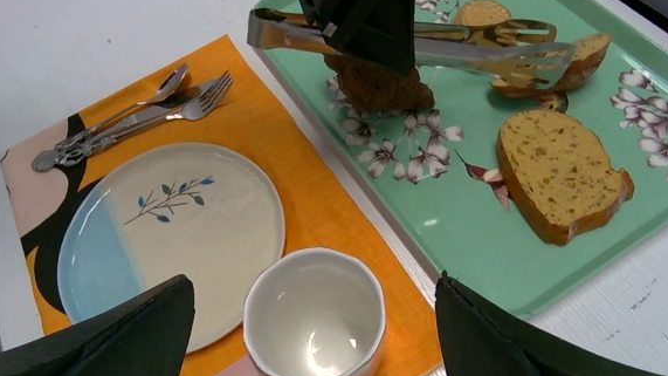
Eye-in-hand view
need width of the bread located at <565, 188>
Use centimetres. Around 11.8 cm across.
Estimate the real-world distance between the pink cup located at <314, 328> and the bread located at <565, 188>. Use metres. 0.232 m or so.
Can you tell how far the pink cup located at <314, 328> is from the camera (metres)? It's roughly 0.353 m from the lens.
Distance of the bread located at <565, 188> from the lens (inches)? The camera is 14.6 in from the bread located at <565, 188>.
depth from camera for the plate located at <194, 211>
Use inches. 16.7 in.
